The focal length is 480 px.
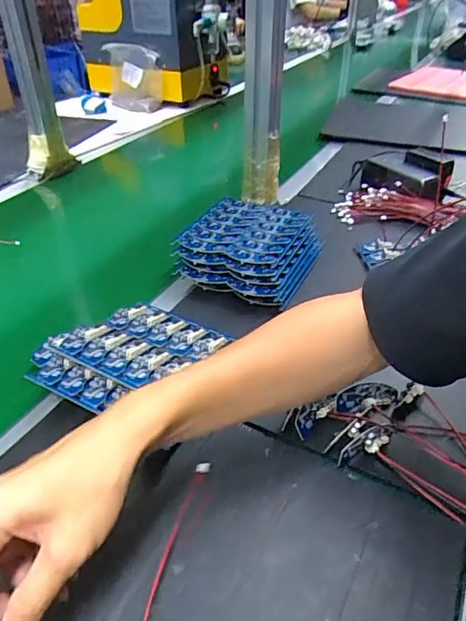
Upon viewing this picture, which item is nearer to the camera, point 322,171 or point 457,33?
point 322,171

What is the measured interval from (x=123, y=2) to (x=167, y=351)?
0.981m

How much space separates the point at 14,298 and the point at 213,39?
0.802 metres

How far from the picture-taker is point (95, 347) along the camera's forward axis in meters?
0.464

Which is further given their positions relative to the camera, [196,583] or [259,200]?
[259,200]

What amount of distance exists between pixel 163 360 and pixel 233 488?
0.137 meters

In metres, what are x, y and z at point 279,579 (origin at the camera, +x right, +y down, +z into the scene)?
(0.032, 0.186, 0.329)

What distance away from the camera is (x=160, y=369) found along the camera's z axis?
1.456 feet

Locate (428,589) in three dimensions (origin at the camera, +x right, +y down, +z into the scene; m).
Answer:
(0.133, 0.191, 0.326)

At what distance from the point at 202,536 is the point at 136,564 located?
2.01 inches

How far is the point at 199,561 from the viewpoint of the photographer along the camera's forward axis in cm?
34.0

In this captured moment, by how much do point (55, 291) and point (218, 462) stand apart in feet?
1.620

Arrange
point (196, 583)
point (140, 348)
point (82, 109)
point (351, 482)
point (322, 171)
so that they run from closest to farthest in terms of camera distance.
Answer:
1. point (196, 583)
2. point (351, 482)
3. point (140, 348)
4. point (322, 171)
5. point (82, 109)

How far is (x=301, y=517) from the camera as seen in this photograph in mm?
369

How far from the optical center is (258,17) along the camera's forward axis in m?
0.531

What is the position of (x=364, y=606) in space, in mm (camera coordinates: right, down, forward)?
(88, 197, 317)

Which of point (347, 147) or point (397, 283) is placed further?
point (347, 147)

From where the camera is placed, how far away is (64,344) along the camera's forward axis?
1.535ft

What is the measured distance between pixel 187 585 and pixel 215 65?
49.37 inches

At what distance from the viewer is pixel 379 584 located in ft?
1.071

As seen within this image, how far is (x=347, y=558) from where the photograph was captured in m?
0.341

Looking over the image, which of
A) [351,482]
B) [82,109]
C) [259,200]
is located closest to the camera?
[351,482]

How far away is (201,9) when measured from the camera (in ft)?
3.621
